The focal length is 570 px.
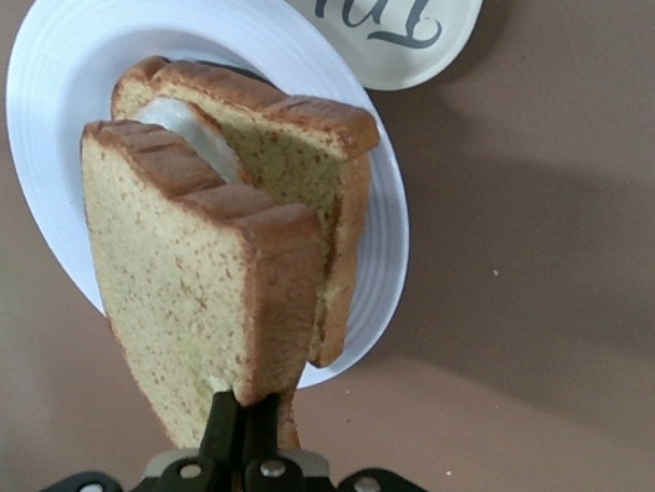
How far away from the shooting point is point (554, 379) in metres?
0.27

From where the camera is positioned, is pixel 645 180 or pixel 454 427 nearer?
pixel 645 180

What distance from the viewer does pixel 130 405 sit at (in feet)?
1.41

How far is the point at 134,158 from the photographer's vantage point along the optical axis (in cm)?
17.0

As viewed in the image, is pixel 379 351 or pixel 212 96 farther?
pixel 379 351

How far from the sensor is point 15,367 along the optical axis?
1.586ft

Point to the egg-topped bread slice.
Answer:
(296, 174)

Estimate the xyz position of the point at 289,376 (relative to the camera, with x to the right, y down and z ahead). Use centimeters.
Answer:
(-1.1, 3.5, 15.7)

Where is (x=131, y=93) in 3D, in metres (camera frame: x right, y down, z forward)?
(-0.090, -0.070, 0.251)

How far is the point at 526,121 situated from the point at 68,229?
0.790ft

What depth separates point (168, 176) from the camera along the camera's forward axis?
6.36 inches

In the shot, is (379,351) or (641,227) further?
(379,351)

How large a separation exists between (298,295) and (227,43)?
121 mm

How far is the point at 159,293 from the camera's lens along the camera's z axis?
0.570ft

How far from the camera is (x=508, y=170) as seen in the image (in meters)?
0.23

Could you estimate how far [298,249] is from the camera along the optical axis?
143 mm

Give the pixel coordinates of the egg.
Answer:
(186,130)

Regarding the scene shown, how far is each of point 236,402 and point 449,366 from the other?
0.16 m

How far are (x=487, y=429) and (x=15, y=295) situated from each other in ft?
1.15
